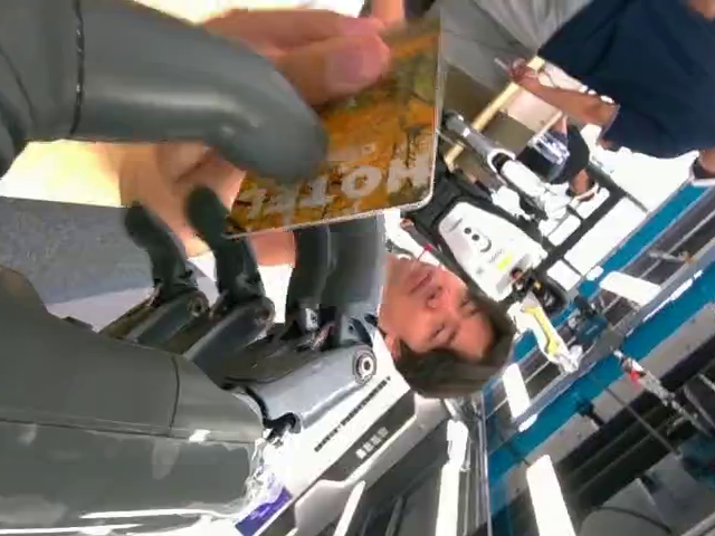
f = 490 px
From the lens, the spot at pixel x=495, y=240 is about 5.7 ft away.
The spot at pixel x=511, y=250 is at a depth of 5.6 ft.
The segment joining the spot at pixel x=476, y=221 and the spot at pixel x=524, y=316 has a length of 1.2 ft.
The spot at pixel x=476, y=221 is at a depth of 5.7 ft.
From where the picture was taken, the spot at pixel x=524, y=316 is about 5.5 ft away.
